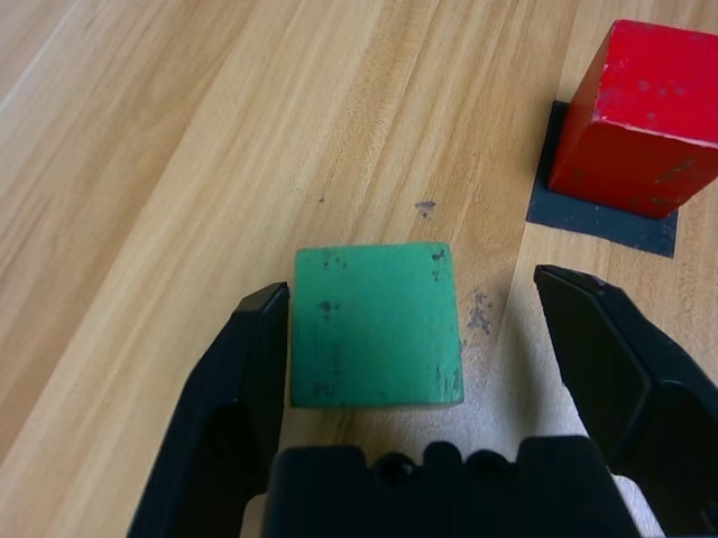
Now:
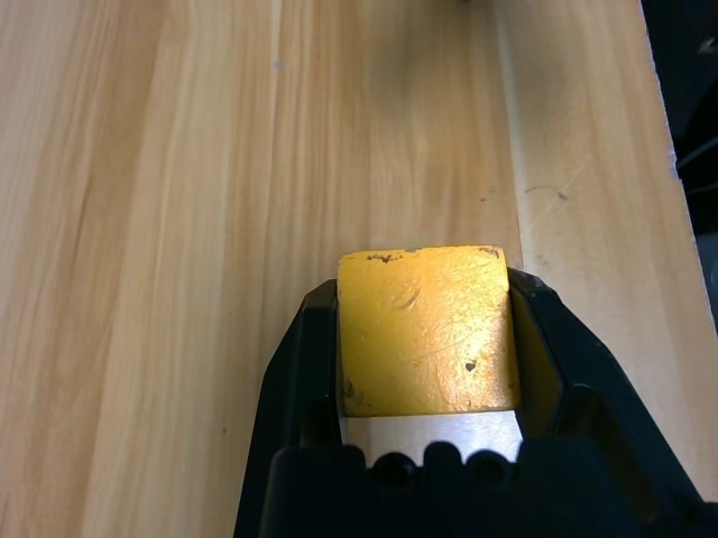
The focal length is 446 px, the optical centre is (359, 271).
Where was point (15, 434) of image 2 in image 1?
[106, 147]
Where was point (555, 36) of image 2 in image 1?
out of view
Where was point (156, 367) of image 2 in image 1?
[283, 123]
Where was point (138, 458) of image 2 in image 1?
[229, 213]
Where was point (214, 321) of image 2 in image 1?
[367, 94]
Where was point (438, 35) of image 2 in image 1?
out of view
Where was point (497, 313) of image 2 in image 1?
moved
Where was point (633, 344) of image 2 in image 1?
out of view
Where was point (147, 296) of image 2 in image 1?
[296, 51]
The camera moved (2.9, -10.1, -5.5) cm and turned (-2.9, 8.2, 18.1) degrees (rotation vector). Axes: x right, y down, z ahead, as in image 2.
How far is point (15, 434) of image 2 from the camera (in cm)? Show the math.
In image 1: (106, 147)
Lens distortion: small
With the camera's turn undone = (106, 147) rotated by (2.9, -8.2, -18.1) degrees = (-24, 214)
Shift in y = 214 - 434 = -220 px
Pixels from centre = 214 - 271 = -57 px
Depth = (focal length · move down - pixels from centre · move ahead) / shift = (446 · (-10.1) - (-57) · (-5.5)) / (-220) = (-4504.6 - 313.5) / (-220) = -4818.1 / (-220) = 21.9 cm
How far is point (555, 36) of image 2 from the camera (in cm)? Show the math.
In image 1: out of view, so can't triangulate
Estimated depth ≈ 27.2 cm
